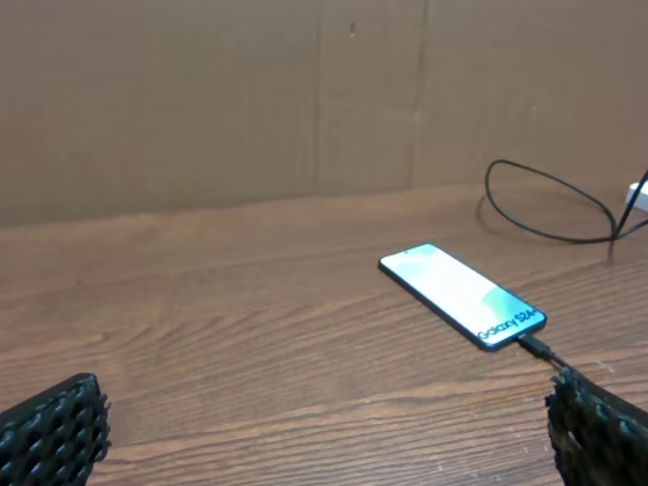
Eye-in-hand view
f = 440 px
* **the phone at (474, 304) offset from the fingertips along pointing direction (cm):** 26.5
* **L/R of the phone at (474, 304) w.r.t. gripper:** right
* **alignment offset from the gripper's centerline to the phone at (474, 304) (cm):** right 14.5; down 15.3
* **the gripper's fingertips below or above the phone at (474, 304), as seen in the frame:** below
